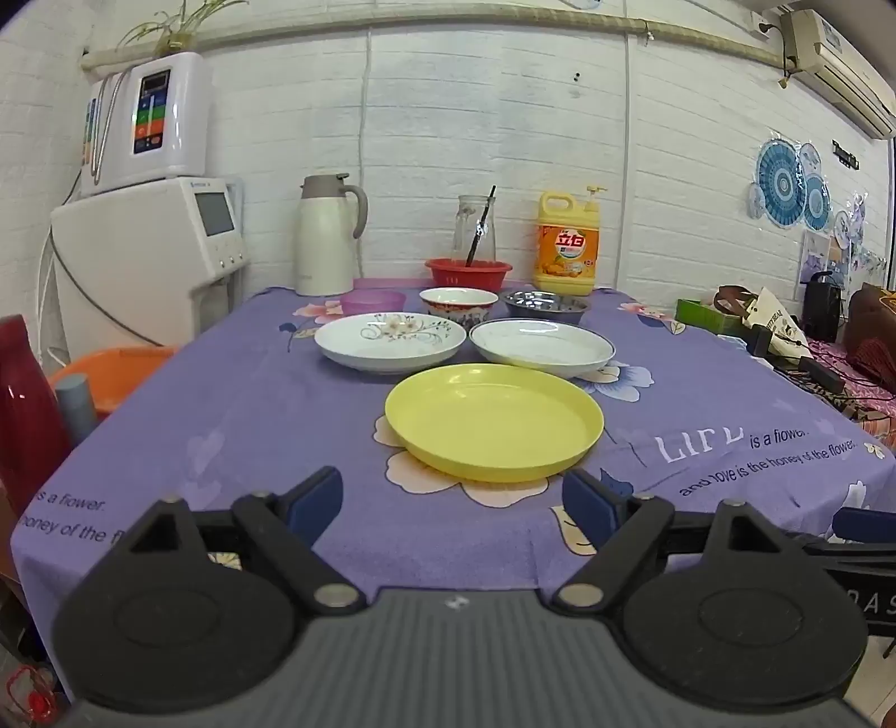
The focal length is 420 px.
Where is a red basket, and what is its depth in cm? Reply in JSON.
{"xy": [486, 274], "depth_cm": 81.3}
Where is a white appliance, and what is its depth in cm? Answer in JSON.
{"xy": [154, 251], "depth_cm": 62.6}
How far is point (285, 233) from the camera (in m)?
0.89
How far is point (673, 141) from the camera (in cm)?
92.5
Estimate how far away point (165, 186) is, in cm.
58.3
